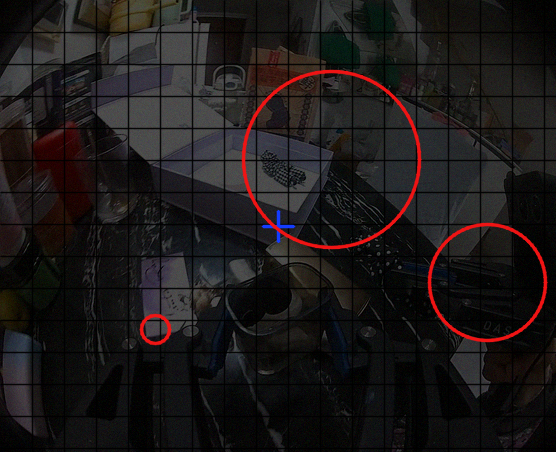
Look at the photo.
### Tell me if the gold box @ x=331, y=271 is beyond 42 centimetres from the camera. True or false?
False.

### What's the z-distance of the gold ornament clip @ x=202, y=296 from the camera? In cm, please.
About 15.2 centimetres.

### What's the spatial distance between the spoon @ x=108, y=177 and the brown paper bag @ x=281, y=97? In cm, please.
About 34.9 centimetres.

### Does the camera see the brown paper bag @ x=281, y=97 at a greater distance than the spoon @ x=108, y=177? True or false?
True.

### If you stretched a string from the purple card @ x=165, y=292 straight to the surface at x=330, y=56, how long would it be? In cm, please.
About 206.2 centimetres.

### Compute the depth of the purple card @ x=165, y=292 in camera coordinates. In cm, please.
About 17.6 centimetres.

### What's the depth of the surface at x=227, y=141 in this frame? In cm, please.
About 41.1 centimetres.

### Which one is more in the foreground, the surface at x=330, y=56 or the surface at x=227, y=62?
The surface at x=330, y=56.

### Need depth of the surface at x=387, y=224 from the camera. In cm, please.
About 32.7 centimetres.

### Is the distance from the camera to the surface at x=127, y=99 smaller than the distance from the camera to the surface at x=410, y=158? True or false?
True.

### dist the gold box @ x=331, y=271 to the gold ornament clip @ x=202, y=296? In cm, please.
About 11.2 centimetres.

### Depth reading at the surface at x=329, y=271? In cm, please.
About 18.4 centimetres.

